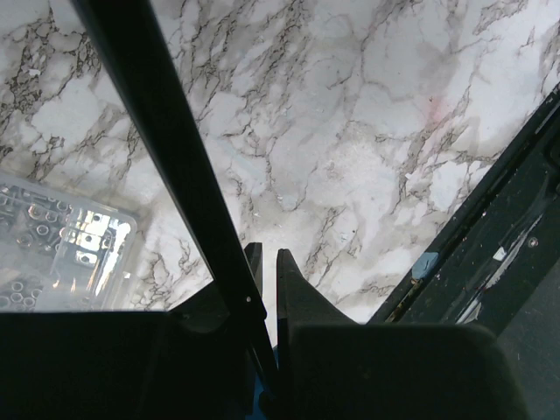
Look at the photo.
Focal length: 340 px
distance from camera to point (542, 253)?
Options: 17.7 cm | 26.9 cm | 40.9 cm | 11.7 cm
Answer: 40.9 cm
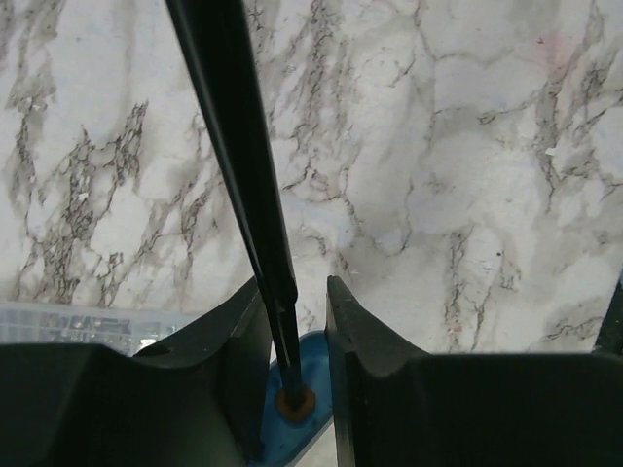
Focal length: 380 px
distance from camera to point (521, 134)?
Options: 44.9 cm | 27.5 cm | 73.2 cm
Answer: 27.5 cm
